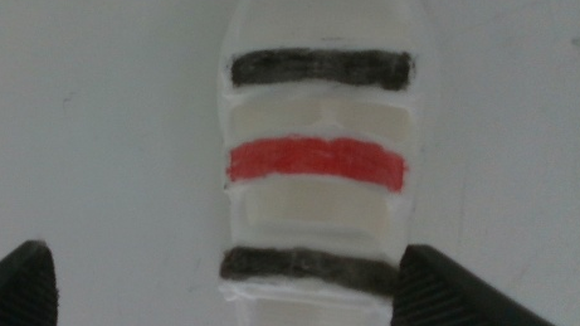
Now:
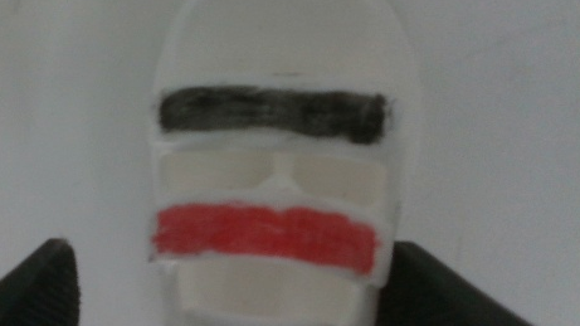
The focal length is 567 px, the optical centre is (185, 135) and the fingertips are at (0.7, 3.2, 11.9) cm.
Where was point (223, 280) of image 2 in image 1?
[285, 196]
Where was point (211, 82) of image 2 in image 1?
[272, 46]
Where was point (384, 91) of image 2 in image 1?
[408, 50]
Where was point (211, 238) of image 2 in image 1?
[276, 163]
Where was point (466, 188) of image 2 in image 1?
[471, 135]
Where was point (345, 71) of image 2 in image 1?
[377, 35]
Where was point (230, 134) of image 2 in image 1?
[288, 85]
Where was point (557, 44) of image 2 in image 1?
[543, 19]
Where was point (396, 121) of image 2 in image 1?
[418, 73]
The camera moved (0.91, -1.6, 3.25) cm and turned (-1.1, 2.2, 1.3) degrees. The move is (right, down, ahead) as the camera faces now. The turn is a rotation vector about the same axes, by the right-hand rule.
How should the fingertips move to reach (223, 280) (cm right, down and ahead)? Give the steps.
Same point in image 1: (285, 196)
Lens distortion: small
With the camera's turn undone = (285, 196) rotated by (1.1, -2.2, -1.3) degrees = (264, 183)
Parallax in y = 183 − 280 = -97 px
Pixels from centre = 183 − 135 = 48 px
Depth = (focal length × move down − pixels from centre × move ahead) / parallax = (567 × (-1.6) − 48 × 3.25) / (-97) = (-907.2 − 156) / (-97) = -1063.2 / (-97) = 11.0 cm
Right of the camera = (x − centre x) × depth / focal length = (223 − 185) × 11.0 / 567 = 0.7 cm
Down from the camera = (y − centre y) × depth / focal length = (280 − 135) × 11.0 / 567 = 2.8 cm
From the fingertips = (right, down, depth) − fingertips = (0.7, 2.8, 11.0) − (0.7, 3.2, 11.9) = (0.0, -0.4, -0.9) cm
Between the fingers? yes
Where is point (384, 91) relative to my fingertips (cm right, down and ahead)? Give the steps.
Same point in image 1: (408, 50)
Lens distortion: small
With the camera's turn undone = (408, 50) rotated by (1.1, -2.2, -1.3) degrees = (382, 35)
Parallax in y = 35 − 91 = -56 px
Pixels from centre = 35 − 135 = -100 px
Depth = (focal length × move down − pixels from centre × move ahead) / parallax = (567 × (-1.6) − (-100) × 3.25) / (-56) = (-907.2 − (-325)) / (-56) = -582.2 / (-56) = 10.4 cm
Right of the camera = (x − centre x) × depth / focal length = (384 − 185) × 10.4 / 567 = 3.7 cm
Down from the camera = (y − centre y) × depth / focal length = (91 − 135) × 10.4 / 567 = -0.8 cm
From the fingertips = (right, down, depth) − fingertips = (3.7, -0.8, 10.4) − (0.7, 3.2, 11.9) = (3.0, -4.0, -1.5) cm
Between the fingers? no
